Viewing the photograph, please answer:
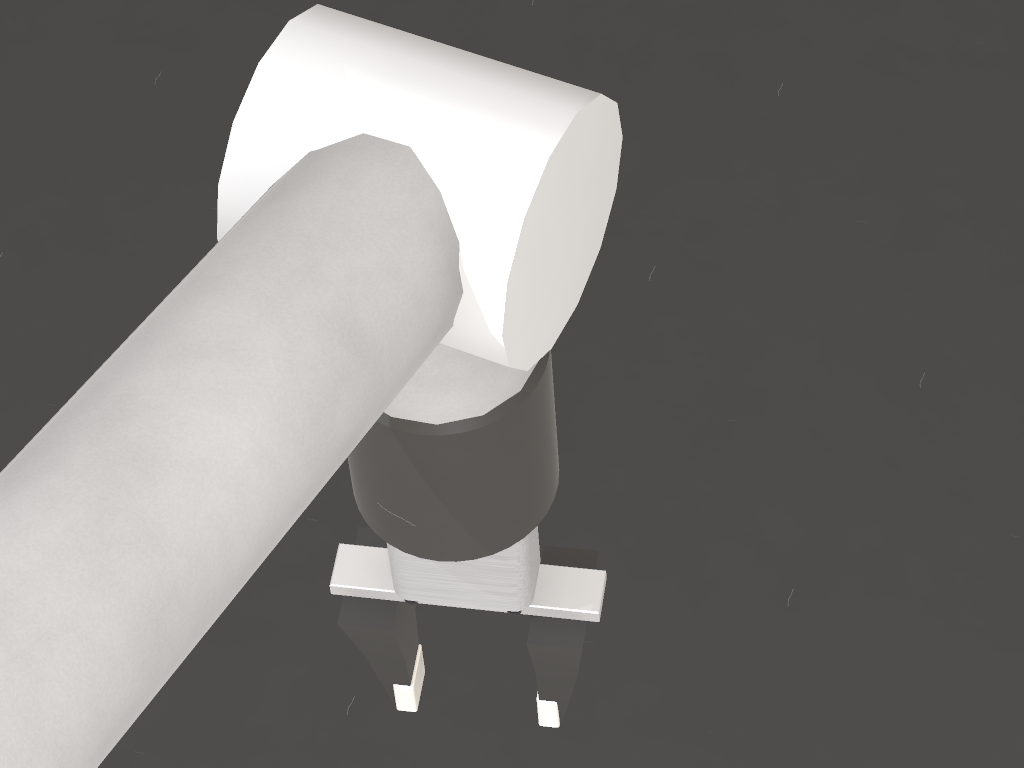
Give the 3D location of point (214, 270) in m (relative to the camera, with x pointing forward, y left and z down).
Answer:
(0.782, 0.074, -0.028)

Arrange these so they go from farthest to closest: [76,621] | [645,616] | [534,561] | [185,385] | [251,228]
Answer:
1. [645,616]
2. [534,561]
3. [251,228]
4. [185,385]
5. [76,621]

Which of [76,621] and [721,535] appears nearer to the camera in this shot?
[76,621]

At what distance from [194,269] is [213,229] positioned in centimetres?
195.5

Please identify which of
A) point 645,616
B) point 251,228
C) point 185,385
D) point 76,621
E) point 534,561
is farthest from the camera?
point 645,616

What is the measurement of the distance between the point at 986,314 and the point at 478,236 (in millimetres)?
1893

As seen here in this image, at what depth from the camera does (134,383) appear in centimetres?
73.9

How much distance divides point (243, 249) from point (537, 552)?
0.832 feet

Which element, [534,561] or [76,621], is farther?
[534,561]

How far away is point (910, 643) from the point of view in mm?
2449

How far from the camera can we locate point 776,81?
284.9cm

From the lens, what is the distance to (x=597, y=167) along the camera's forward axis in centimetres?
86.1

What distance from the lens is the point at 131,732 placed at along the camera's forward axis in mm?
2406

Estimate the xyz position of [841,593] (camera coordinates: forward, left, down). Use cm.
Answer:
(248.1, -26.1, 16.6)

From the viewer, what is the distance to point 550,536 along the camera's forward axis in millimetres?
2521

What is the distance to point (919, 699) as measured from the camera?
2.42m

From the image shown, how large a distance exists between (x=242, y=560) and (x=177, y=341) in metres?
0.06

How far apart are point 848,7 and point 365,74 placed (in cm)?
211.9

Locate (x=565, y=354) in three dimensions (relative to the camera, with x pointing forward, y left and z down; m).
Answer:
(2.644, -0.045, -0.025)

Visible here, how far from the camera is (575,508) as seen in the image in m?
2.54

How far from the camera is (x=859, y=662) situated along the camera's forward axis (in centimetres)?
243.8

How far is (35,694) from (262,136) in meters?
0.22

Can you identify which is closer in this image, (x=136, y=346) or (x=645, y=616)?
(x=136, y=346)
